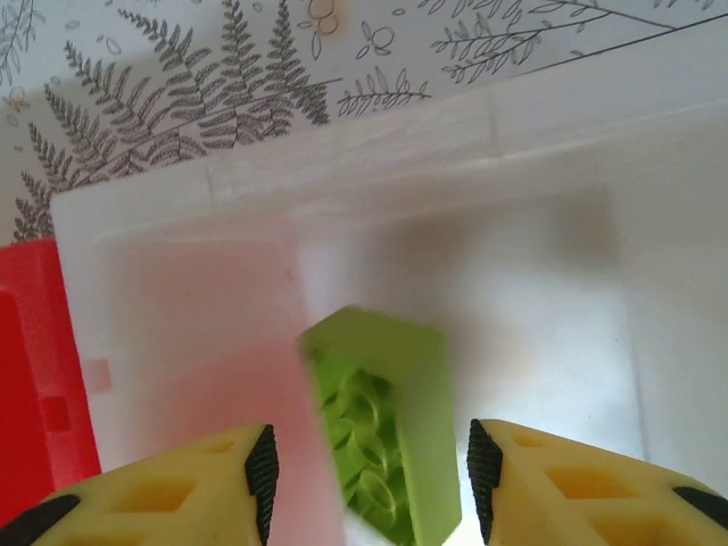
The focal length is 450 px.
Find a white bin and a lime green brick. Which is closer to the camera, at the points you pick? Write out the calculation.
White bin: pixel (537, 216), depth ≈ 12.9 cm
Lime green brick: pixel (380, 374), depth ≈ 9.8 cm
Comparison: 9.8 < 12.9
Closer: lime green brick
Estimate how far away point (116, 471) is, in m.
0.07
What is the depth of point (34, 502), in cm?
17.8
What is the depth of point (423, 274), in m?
0.14
